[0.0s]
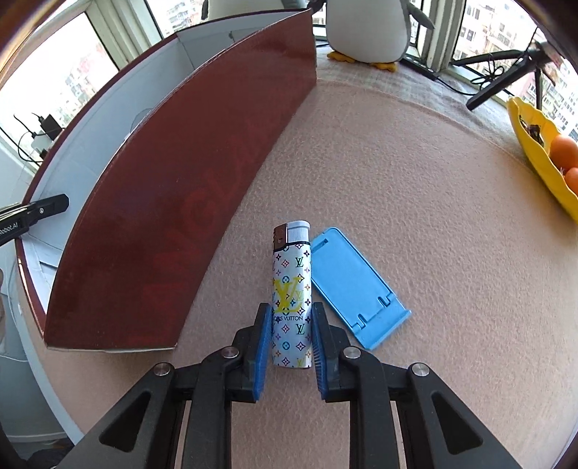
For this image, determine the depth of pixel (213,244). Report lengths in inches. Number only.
6
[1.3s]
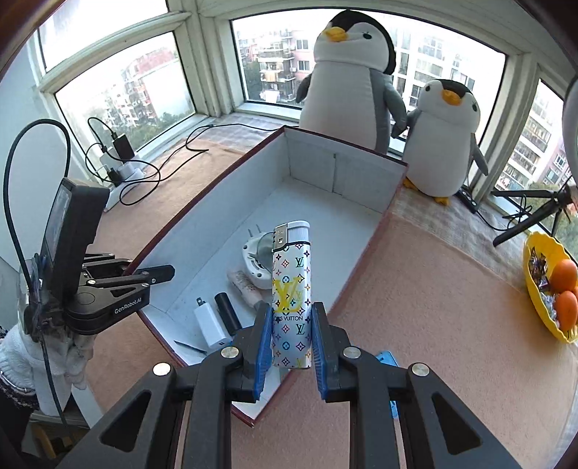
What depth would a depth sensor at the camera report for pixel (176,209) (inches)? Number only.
15
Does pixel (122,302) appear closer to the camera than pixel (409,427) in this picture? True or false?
False.
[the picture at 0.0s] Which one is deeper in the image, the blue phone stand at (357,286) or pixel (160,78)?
pixel (160,78)
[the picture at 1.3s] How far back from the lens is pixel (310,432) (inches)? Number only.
7
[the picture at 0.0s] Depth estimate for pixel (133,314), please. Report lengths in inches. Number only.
4
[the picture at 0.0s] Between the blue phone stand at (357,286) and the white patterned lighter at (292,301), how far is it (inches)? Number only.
2
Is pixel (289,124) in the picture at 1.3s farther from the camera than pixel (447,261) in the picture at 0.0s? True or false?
True.
